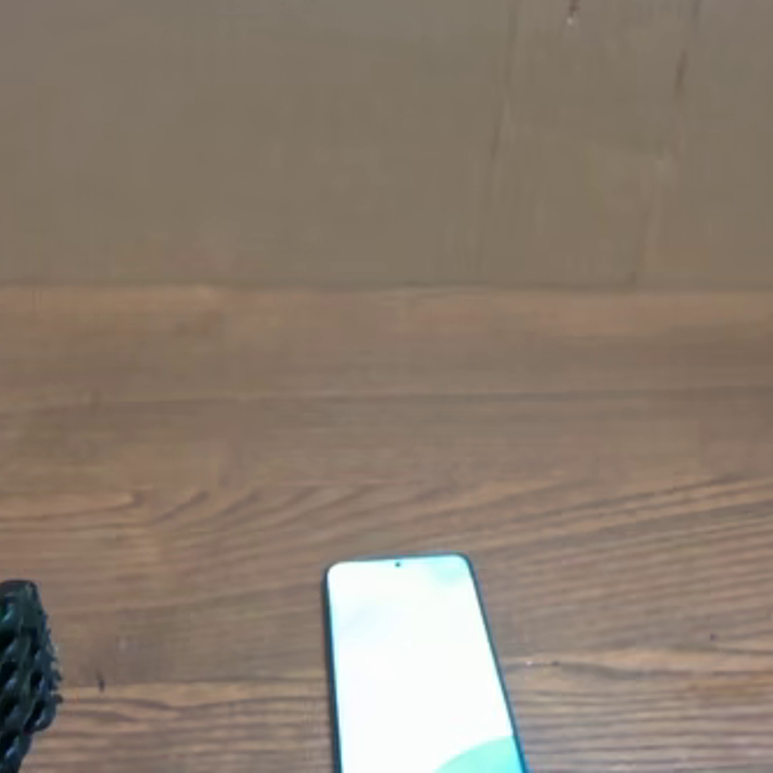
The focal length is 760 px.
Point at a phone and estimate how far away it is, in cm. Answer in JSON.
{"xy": [414, 669], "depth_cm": 33.9}
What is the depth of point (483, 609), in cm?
37.2
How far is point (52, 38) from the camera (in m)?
0.535
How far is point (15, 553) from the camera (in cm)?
38.7
